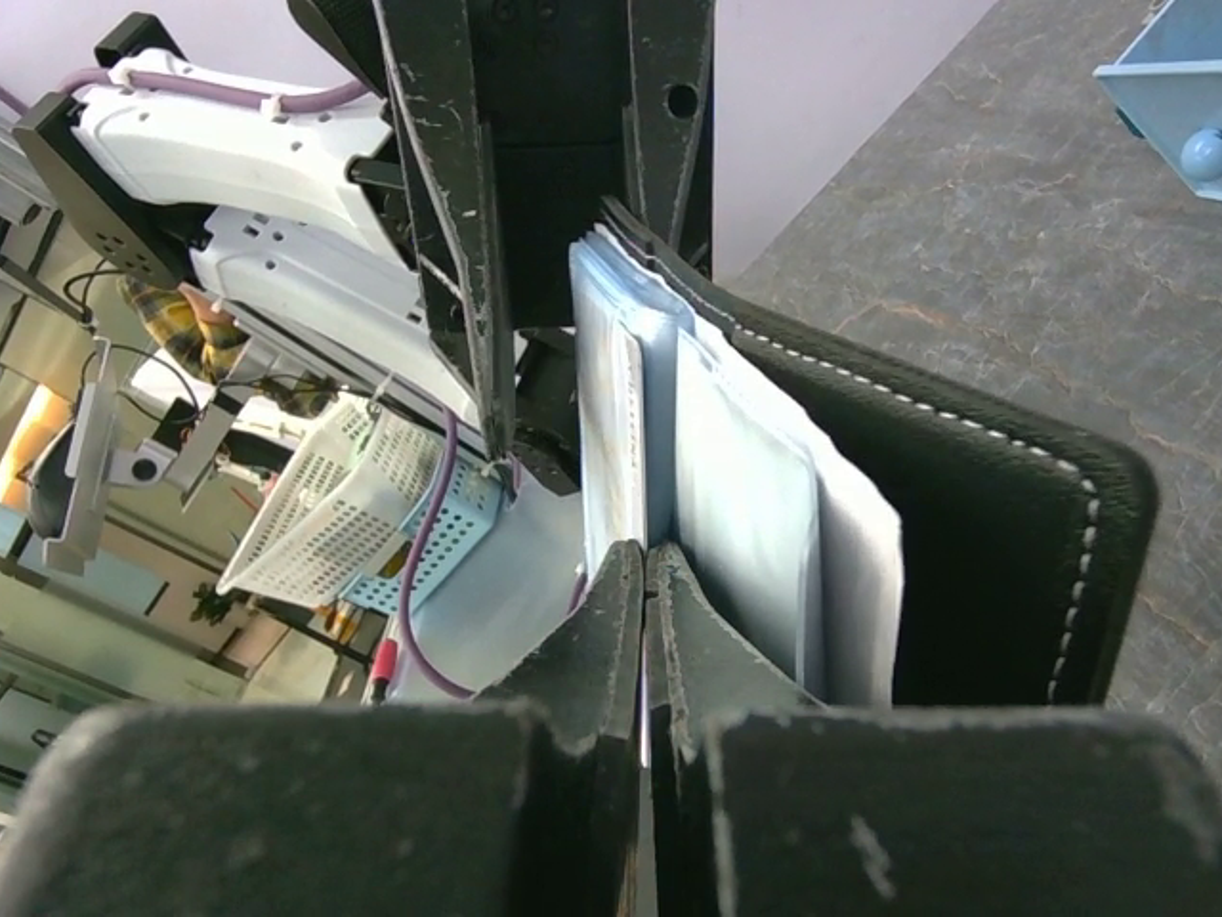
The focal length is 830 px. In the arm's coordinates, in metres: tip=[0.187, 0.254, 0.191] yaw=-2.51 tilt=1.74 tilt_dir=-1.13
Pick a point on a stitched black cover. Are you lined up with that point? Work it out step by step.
Stitched black cover: pixel (1026, 497)
Spot straight below the gripper: (1158, 887)
Offset right in the picture ≈ 0.063 m (measured parallel to the ground, though from here the point appears left of the landing spot)
Offset up in the picture ≈ -0.049 m (measured parallel to the ground, though from here the point appears above the landing spot)
Picture right, in the arm's axes = (cos(yaw), sin(yaw)) = (cos(-2.51), sin(-2.51)) = (-0.807, -0.590)
Picture up, in the arm's axes = (-sin(yaw), cos(yaw)) = (0.590, -0.807)
Move = offset right × picture right + offset up × picture up = 0.063 × (-0.807, -0.590) + (-0.049) × (0.590, -0.807) = (-0.080, 0.002) m
Goal = tip + move = (0.187, 0.254) + (-0.080, 0.002) = (0.107, 0.256) m
Distance to move = √((-0.080)² + 0.002²) = 0.080 m
Lined up (within 0.02 m)? 0.080 ≥ 0.02, so no
